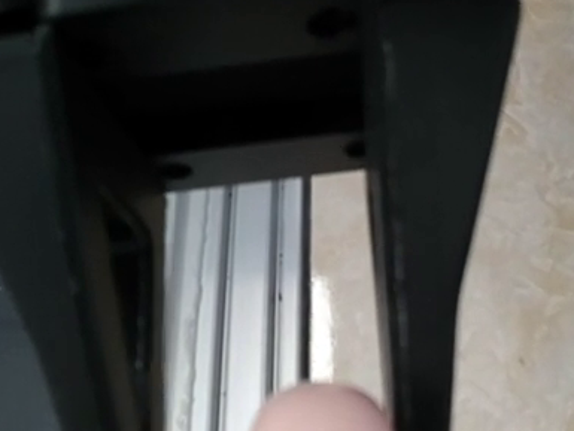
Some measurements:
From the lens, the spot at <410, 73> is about 9.9 cm away.
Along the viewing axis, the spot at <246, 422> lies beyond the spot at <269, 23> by 27.6 cm.
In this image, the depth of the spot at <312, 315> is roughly 40.2 cm.
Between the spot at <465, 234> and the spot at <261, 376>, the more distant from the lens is the spot at <261, 376>.
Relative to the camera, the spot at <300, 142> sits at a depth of 14.5 cm.
